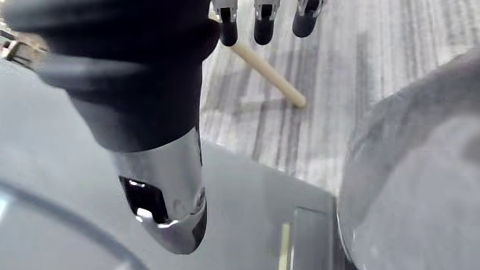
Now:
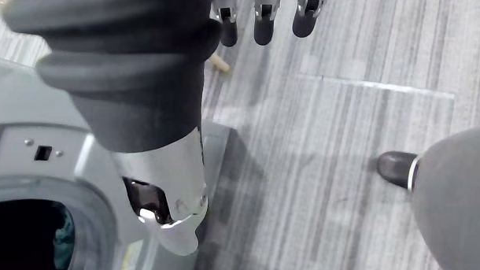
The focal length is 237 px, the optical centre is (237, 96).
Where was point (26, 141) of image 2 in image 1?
out of view
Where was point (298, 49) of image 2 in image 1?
[424, 41]
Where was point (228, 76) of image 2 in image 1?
[308, 111]
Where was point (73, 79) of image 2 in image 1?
on the gripper
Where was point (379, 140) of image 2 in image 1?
out of view
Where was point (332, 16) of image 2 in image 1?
out of view
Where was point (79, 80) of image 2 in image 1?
on the gripper
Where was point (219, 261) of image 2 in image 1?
out of view
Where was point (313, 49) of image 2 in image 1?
[455, 32]
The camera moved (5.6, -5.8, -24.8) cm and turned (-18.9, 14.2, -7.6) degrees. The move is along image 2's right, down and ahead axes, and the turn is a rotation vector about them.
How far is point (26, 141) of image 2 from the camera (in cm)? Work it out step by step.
Same point in image 1: out of view, so can't triangulate
Depth ~ 25.3 cm
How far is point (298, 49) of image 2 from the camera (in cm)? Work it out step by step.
Same point in image 1: (424, 41)
Lens distortion: small
Without the rotation = (424, 41) rotated by (18.9, -14.2, 7.6) degrees = (367, -13)
Disparity in x = 367 - 298 = 69 px
Pixels from centre = 367 - 237 = 130 px
Depth = (focal length * move right - pixels from centre * move ahead) / disparity = (237 * 5.6 - 130 * (-24.8)) / 69 = (1327.2 - (-3224)) / 69 = 4551.2 / 69 = 66.0 cm
